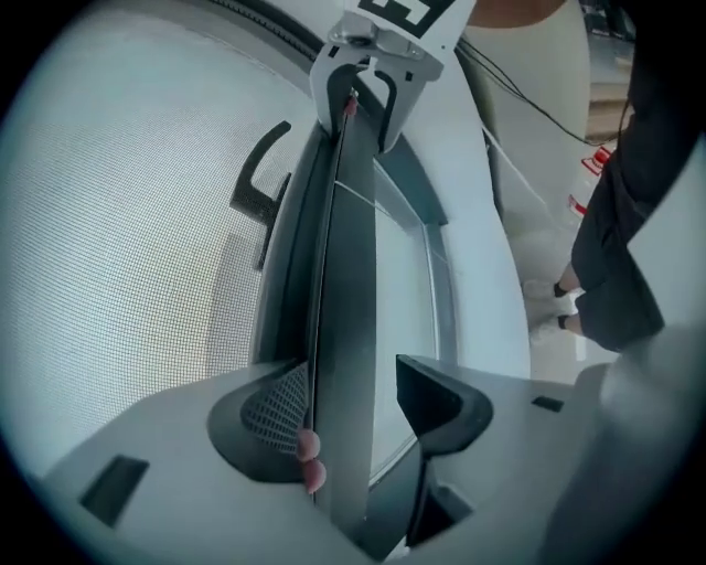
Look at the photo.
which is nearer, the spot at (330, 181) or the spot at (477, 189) the spot at (330, 181)
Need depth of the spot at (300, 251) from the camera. about 107 mm
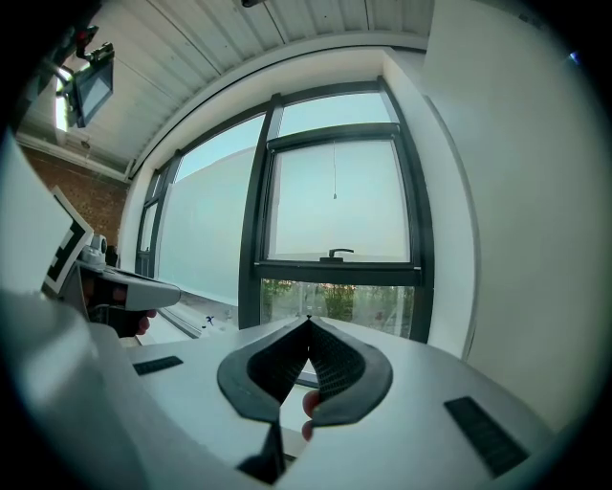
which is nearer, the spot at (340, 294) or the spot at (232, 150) the spot at (340, 294)
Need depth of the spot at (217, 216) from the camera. about 996 mm
